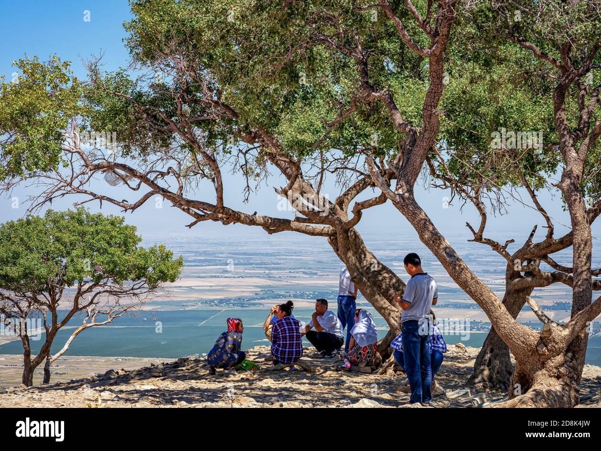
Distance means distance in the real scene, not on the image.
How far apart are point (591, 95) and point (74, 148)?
30.5 feet

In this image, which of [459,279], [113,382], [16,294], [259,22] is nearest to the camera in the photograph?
[459,279]

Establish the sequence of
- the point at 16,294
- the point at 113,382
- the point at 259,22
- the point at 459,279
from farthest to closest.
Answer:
the point at 16,294
the point at 113,382
the point at 259,22
the point at 459,279

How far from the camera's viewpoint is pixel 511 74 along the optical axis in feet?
34.2

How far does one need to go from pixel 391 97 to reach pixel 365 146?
2.01m

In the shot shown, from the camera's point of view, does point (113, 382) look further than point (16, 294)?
No

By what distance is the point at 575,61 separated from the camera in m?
9.71

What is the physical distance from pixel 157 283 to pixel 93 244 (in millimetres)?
2343

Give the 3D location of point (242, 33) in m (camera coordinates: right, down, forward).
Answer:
(-0.95, -3.14, 9.66)

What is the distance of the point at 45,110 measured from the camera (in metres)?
10.2

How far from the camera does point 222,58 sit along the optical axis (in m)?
10.2

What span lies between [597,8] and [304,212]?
5.76m

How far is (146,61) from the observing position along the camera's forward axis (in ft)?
37.1

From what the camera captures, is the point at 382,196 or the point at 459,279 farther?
the point at 382,196

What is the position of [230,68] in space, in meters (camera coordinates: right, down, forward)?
(-1.13, -2.55, 9.58)

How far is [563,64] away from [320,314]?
6.15 m

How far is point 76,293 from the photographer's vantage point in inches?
742

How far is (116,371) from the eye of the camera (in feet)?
40.9

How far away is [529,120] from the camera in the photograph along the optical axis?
10.0 m

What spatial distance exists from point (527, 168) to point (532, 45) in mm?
2342

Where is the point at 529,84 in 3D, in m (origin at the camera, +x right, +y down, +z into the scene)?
(4.09, -2.52, 10.51)

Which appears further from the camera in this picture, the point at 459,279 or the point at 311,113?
the point at 311,113

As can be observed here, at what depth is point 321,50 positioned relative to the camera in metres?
10.3
